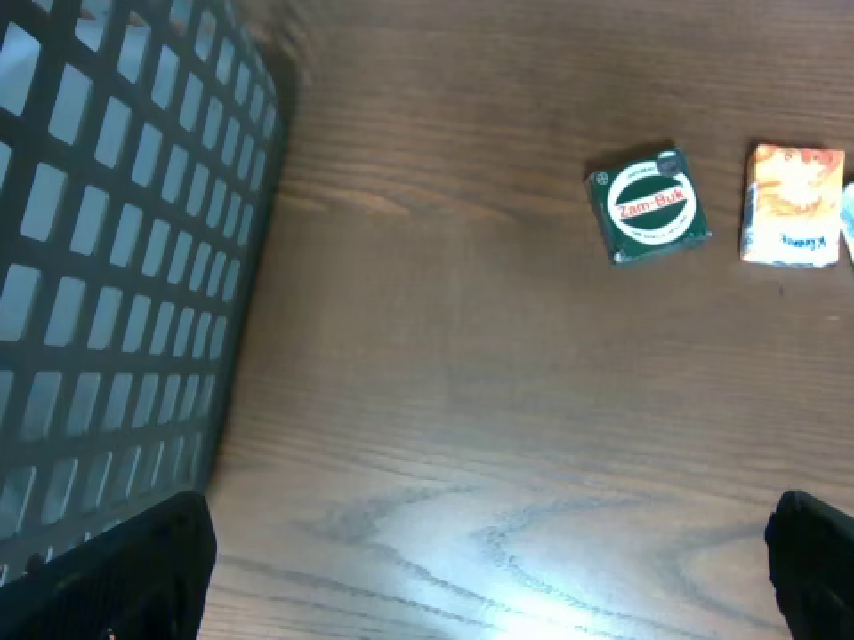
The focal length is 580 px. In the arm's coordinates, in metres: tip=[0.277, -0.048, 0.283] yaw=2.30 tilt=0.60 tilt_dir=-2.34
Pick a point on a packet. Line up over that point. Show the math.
Packet: at (790, 232)
Where the gripper would land: (502, 437)
Offset right in the picture ≈ 0.180 m
Offset up in the picture ≈ 0.130 m
Picture right, in the arm's axes = (cos(yaw), sin(yaw)) = (cos(2.30), sin(2.30)) = (-0.666, 0.746)
Picture up, in the arm's axes = (-sin(yaw), cos(yaw)) = (-0.746, -0.666)
Move = offset right * picture right + offset up * picture up = 0.180 * (-0.666, 0.746) + 0.130 * (-0.746, -0.666) = (-0.217, 0.048) m
New position = tip + move = (0.277, -0.048) + (-0.217, 0.048) = (0.060, 0.000) m
Distance to move = sqrt((-0.217)^2 + 0.048^2) = 0.222 m
Lined up before moving (within 0.02 m)? 0.222 >= 0.02, so no
